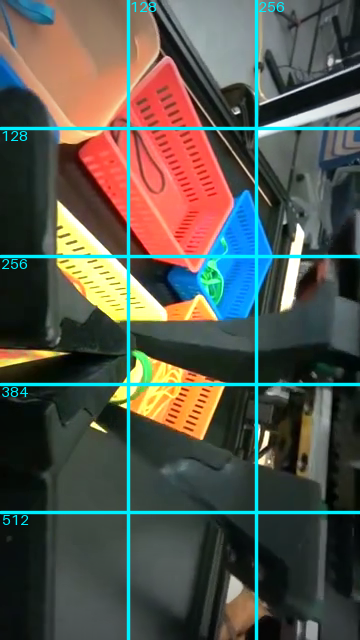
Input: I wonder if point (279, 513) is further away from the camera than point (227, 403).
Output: No.
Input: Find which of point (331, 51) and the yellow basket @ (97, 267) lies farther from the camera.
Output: Point (331, 51).
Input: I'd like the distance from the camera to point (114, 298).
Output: 28.4 cm.
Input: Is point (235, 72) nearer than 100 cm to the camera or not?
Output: No.
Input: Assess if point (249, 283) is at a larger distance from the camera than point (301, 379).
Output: Yes.
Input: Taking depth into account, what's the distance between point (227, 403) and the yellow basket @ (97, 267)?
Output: 33.0 cm.
